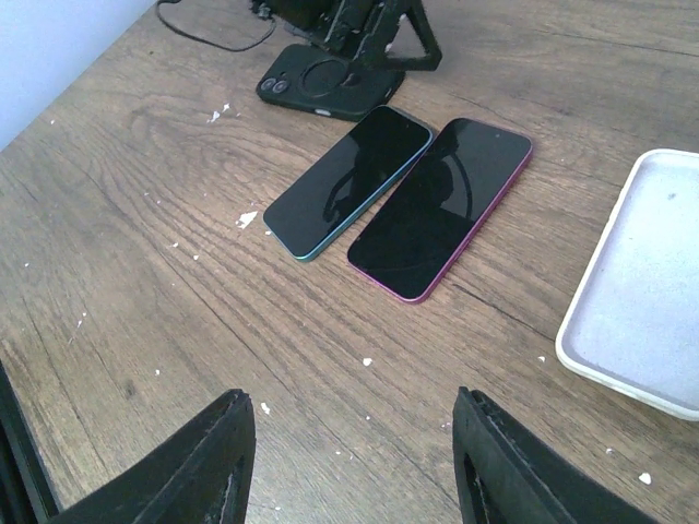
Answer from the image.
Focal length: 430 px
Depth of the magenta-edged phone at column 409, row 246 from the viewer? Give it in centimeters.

29.9 centimeters

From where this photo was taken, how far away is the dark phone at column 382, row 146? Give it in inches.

13.7 inches

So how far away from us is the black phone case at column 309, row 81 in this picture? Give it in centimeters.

42.0 centimeters

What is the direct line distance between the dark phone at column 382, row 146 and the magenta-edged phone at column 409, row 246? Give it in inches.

3.9 inches

